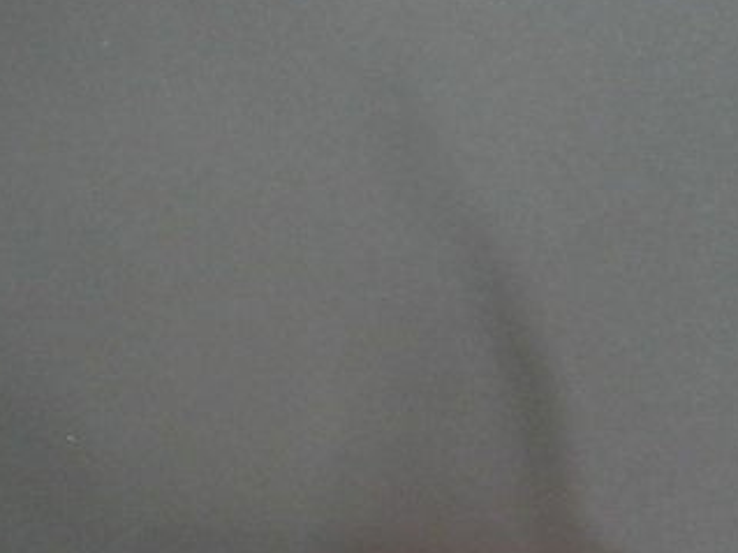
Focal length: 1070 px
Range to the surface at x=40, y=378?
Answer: Approx. 17.8cm
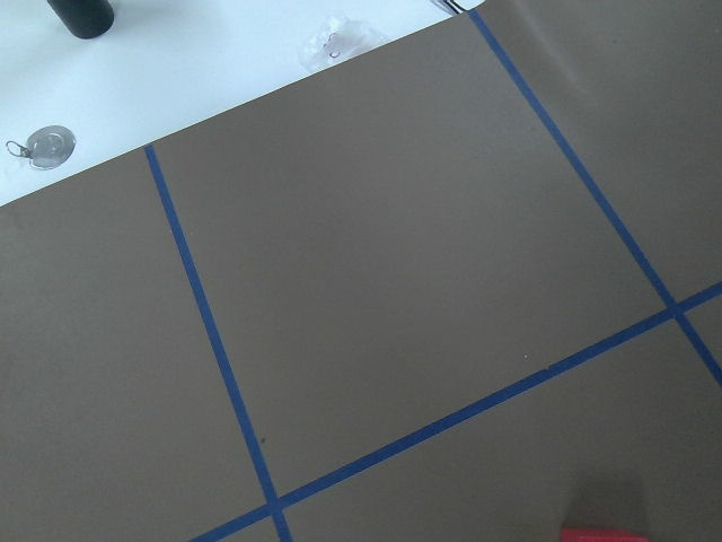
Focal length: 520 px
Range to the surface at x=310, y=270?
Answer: Approx. 52.4cm
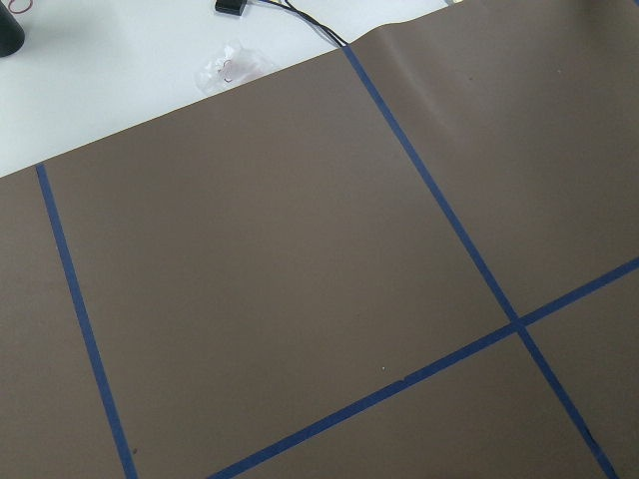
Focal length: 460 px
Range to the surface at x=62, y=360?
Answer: Approx. 46.9cm
